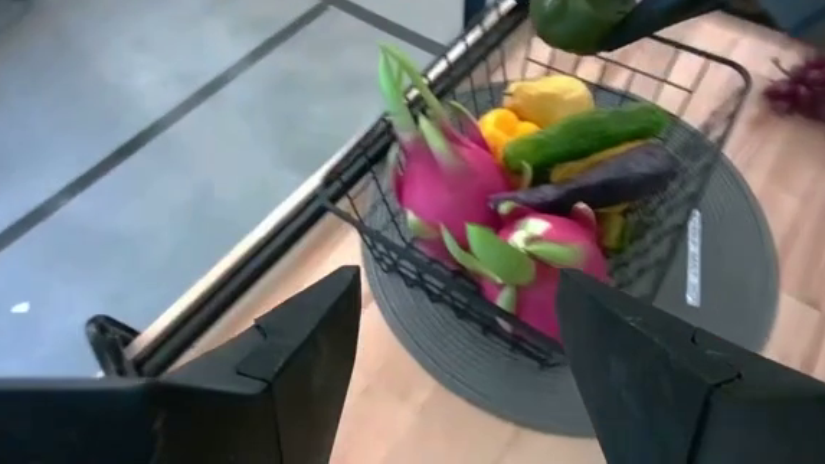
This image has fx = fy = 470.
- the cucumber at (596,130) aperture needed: 4 cm.
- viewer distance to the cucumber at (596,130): 38 cm.
